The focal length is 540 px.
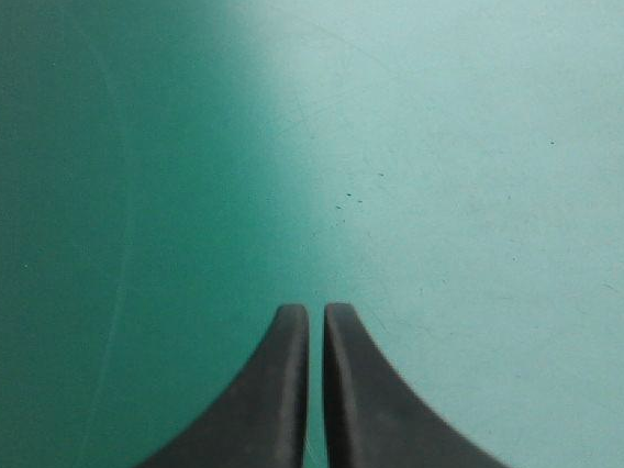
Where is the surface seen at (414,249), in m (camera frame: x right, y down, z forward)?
(0.070, 0.011, 0.373)

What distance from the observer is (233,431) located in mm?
72

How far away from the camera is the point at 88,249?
16.15 inches

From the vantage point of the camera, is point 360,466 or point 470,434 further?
point 470,434

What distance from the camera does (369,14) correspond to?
1.644 ft

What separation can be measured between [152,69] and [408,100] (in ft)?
0.790

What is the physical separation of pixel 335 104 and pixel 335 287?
0.546 ft

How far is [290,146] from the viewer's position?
43.3cm

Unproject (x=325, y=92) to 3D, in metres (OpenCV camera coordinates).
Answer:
(0.012, -0.121, 0.458)

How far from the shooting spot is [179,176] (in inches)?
17.09

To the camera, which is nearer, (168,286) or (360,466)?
(360,466)

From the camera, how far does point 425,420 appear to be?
7.6cm

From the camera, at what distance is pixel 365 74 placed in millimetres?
463

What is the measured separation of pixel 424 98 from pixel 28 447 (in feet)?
1.217

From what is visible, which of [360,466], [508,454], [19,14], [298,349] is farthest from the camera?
[19,14]

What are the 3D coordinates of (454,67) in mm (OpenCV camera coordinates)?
(120, -141, 452)

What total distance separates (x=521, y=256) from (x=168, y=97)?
12.69 inches

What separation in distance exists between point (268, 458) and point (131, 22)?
1.847 feet

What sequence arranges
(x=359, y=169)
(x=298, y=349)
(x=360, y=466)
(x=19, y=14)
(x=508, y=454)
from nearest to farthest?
(x=360, y=466), (x=298, y=349), (x=508, y=454), (x=359, y=169), (x=19, y=14)

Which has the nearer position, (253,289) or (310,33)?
(253,289)

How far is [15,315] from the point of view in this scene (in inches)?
15.40

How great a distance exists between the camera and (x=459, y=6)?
488 millimetres

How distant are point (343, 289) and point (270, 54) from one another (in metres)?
0.246
